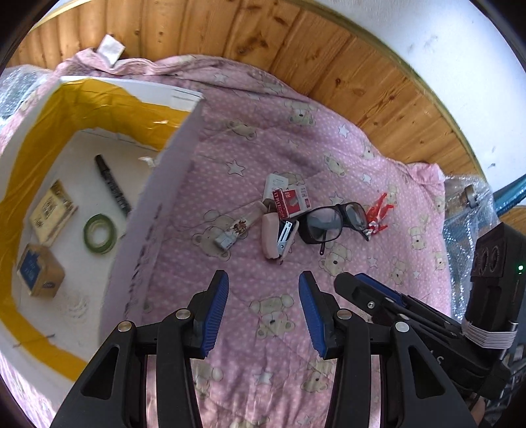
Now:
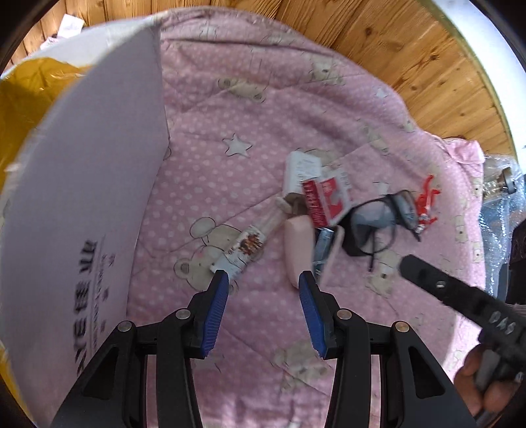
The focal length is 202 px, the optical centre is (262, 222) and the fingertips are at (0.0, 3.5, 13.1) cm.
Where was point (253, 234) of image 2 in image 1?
[242, 221]
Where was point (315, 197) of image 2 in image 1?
[279, 200]
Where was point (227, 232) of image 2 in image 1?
[226, 220]
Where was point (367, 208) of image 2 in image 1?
[320, 213]
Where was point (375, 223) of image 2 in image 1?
[328, 225]
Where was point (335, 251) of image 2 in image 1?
[293, 236]
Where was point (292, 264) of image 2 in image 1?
[265, 243]
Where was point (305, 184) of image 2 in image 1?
[274, 192]
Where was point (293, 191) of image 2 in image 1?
[268, 197]
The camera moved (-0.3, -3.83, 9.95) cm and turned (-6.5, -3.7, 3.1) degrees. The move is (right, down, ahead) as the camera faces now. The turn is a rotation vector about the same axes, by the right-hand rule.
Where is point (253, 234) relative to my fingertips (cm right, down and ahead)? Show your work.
Same point in image 1: (242, 221)
Lens distortion: small
Without the rotation = (242, 221) rotated by (6.5, 3.7, -3.1) degrees = (254, 199)
Disparity in y = 199 - 234 = -35 px
Pixels from centre = 199 - 222 = -23 px
Depth = (focal length × move down - pixels from centre × move ahead) / disparity = (202 × (-3.83) - (-23) × 9.95) / (-35) = (-773.66 - (-228.85)) / (-35) = -544.81 / (-35) = 15.6 cm
Right of the camera = (x - centre x) × depth / focal length = (253 - 262) × 15.6 / 202 = -0.7 cm
Down from the camera = (y - centre y) × depth / focal length = (234 - 222) × 15.6 / 202 = 0.9 cm
From the fingertips = (right, down, depth) - fingertips = (-0.7, 0.9, 15.6) - (0.0, 3.5, 13.1) = (-0.7, -2.6, 2.5) cm
Between the fingers? no
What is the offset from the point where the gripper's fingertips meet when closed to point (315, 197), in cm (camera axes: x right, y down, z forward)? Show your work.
Same point in image 1: (279, 200)
Lens distortion: too large to triangulate
Depth ≈ 14.0 cm
Right of the camera = (x - centre x) × depth / focal length = (315 - 262) × 14.0 / 202 = 3.7 cm
Down from the camera = (y - centre y) × depth / focal length = (197 - 222) × 14.0 / 202 = -1.7 cm
From the fingertips = (right, down, depth) - fingertips = (3.7, -1.7, 14.0) - (0.0, 3.5, 13.1) = (3.7, -5.2, 0.9) cm
Between the fingers? no
